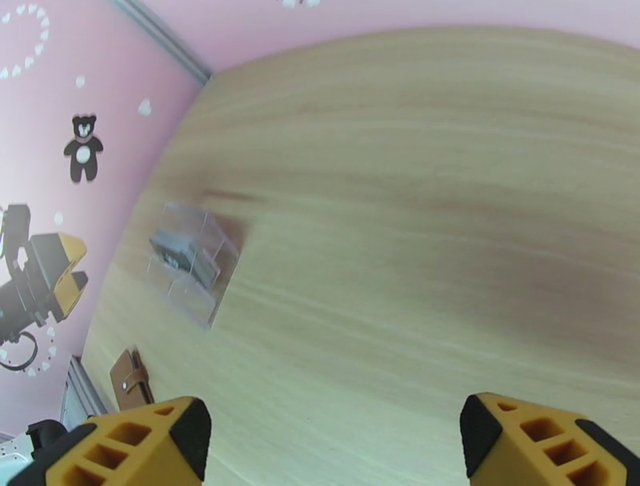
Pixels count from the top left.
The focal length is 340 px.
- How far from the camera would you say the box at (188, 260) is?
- roughly 12.9 in
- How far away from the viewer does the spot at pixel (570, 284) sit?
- roughly 7.9 in
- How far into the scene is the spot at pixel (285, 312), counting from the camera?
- roughly 12.3 in
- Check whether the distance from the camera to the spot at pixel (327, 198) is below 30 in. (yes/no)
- yes
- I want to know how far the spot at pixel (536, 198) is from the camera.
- roughly 9.3 in
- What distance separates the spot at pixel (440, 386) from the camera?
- roughly 8.8 in
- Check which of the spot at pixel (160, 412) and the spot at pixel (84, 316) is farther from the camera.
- the spot at pixel (84, 316)
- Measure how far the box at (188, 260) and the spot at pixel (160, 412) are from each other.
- roughly 10.8 in
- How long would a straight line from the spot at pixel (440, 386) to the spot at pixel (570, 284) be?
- roughly 4.9 in
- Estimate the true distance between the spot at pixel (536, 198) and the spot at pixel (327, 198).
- roughly 8.0 in
